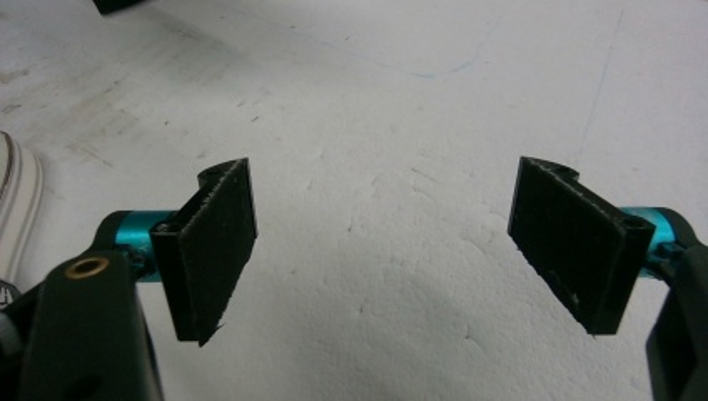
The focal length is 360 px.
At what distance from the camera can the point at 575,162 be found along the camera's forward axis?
16.5 centimetres

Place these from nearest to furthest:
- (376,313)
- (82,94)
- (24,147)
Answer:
(376,313), (24,147), (82,94)

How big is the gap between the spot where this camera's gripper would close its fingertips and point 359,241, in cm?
3.4

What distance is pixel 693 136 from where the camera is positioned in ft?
0.569

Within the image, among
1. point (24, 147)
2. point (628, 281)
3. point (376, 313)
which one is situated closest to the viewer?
point (628, 281)

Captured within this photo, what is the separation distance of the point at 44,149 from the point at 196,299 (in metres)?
0.157

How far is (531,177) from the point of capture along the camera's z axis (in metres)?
0.096

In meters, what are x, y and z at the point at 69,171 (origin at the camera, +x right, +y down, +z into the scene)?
(-0.128, -0.013, 0.162)

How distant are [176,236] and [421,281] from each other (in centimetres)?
9.3

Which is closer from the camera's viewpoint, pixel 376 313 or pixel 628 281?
pixel 628 281

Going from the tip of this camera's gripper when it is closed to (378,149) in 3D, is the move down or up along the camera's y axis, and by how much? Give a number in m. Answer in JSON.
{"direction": "up", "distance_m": 0.030}

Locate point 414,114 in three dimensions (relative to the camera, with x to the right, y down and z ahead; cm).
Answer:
(3.1, -4.4, 18.6)

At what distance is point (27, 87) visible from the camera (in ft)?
0.641

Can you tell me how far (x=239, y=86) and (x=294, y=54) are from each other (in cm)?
4.0

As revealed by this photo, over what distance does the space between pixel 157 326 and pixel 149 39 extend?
0.605 feet

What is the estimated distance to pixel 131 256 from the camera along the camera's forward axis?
7.4 cm

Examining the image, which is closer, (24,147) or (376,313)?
(376,313)

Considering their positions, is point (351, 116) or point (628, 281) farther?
point (351, 116)

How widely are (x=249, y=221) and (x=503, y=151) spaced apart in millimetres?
124

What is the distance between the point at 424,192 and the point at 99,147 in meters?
0.153

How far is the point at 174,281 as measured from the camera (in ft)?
0.226

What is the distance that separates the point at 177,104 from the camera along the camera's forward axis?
18.8cm

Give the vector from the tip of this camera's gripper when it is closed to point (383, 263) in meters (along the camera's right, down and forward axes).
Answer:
(0.003, 0.018, 0.027)

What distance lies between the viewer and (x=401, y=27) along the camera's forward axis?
0.231m

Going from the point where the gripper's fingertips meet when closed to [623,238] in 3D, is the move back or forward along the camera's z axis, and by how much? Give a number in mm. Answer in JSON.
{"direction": "back", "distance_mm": 45}

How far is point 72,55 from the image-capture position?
213 mm

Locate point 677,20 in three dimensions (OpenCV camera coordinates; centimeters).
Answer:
(20.8, -11.5, 23.2)
